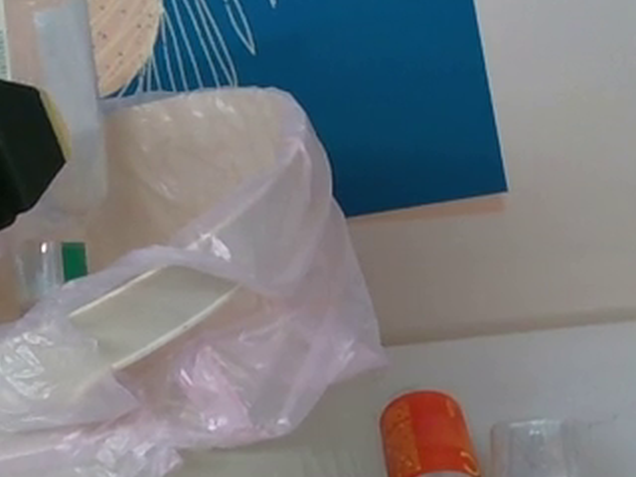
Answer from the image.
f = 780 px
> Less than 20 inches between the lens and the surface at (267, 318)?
Yes
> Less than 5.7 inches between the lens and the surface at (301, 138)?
No
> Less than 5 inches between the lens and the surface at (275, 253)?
No
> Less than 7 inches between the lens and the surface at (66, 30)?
No
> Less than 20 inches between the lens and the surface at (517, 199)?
No
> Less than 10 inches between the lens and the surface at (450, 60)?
No
